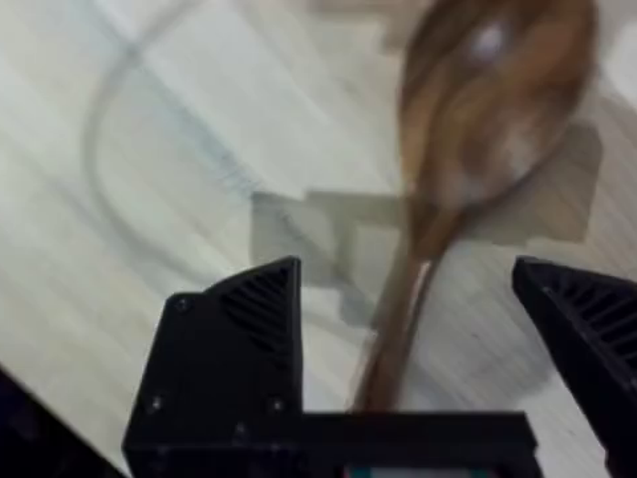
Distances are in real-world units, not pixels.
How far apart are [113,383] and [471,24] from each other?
0.916ft

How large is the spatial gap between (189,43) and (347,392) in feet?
0.653

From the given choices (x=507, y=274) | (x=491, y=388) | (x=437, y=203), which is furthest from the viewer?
(x=491, y=388)

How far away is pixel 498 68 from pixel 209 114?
0.421ft

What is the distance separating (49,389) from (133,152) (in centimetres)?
18.0

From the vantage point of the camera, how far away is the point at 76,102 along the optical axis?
24.0 centimetres

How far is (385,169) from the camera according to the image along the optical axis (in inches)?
8.87

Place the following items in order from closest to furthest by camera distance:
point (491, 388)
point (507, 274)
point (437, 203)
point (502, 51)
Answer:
point (502, 51) < point (437, 203) < point (507, 274) < point (491, 388)

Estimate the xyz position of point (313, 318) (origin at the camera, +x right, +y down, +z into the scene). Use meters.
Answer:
(-0.003, 0.042, 0.259)

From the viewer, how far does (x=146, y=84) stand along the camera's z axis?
0.756 ft

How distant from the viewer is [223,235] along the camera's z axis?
0.823 ft

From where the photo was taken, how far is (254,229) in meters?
0.247

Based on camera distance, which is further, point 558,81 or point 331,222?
point 331,222

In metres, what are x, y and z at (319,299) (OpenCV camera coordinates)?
(0.000, 0.032, 0.254)

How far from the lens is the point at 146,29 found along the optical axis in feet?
0.730

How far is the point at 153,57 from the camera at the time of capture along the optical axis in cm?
22.6

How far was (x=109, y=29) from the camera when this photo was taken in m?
0.225

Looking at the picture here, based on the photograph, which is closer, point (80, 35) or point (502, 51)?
point (502, 51)

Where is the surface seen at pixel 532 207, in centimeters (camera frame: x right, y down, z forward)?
(9.5, -1.4, 22.0)

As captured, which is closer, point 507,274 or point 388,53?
point 388,53

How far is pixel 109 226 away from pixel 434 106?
0.179 metres

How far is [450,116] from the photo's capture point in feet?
0.657

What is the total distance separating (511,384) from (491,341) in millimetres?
27
